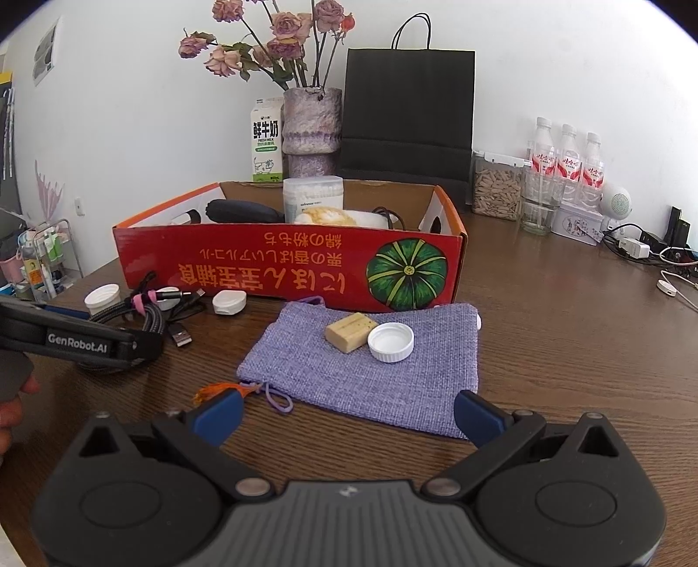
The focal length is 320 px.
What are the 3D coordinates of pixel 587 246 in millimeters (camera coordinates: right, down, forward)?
(445, -129, 479)

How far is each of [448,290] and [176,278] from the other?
242 millimetres

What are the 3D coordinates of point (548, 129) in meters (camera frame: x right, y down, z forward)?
(0.410, -0.385, 0.497)

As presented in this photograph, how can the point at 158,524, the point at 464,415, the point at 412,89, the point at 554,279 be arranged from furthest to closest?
the point at 412,89 > the point at 554,279 > the point at 464,415 > the point at 158,524

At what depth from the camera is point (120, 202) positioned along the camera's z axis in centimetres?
100.6

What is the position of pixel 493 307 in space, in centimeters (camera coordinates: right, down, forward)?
(13.2, -0.7, 27.9)

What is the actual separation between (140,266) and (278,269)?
0.516 feet

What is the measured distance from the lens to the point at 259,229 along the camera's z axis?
0.234 metres

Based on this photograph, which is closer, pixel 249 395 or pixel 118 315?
pixel 249 395

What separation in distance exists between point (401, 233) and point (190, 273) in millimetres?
188

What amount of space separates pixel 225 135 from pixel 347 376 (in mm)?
854

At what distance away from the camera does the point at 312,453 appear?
6.01 inches

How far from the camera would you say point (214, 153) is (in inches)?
31.42

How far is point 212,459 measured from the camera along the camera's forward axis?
0.063 metres

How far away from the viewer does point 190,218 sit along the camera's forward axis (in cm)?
37.9

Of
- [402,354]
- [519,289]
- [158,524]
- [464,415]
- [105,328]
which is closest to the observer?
[158,524]

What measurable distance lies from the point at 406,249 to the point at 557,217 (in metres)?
0.471

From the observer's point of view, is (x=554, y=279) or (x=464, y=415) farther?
(x=554, y=279)

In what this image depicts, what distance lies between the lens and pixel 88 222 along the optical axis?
1130 millimetres

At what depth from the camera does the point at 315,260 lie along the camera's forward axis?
24.3cm

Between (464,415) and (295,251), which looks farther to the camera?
(295,251)

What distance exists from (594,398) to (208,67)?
761mm

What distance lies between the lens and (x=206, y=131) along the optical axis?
2.516 feet
